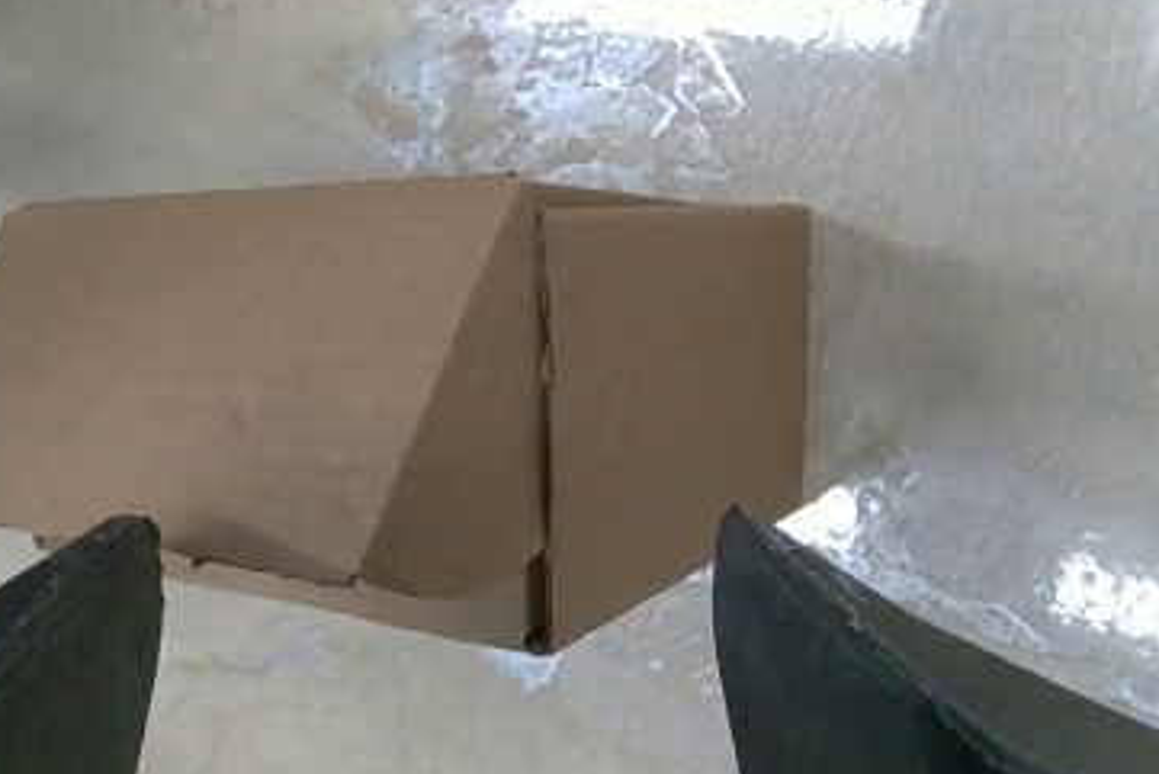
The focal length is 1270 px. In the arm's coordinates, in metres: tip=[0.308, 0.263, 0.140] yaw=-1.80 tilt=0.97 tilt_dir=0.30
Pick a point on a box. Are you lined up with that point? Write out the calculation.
Box: at (470, 409)
Spot straight below the gripper: (430, 541)
Error right in the image ≈ 0.000 m
Error up in the image ≈ 0.016 m
Image right, in the arm's axes = (cos(yaw), sin(yaw)) = (cos(-1.80), sin(-1.80)) = (-0.227, -0.974)
Image up, in the arm's axes = (-sin(yaw), cos(yaw)) = (0.974, -0.227)
Move = error right × image right + error up × image up = 0.000 × (-0.227, -0.974) + 0.016 × (0.974, -0.227) = (0.016, -0.004) m
Goal = tip + move = (0.308, 0.263) + (0.016, -0.004) = (0.324, 0.259) m
Distance to move = √(0.016² + (-0.004)²) = 0.016 m
Lined up (within 0.02 m)? 0.016 < 0.02, so yes
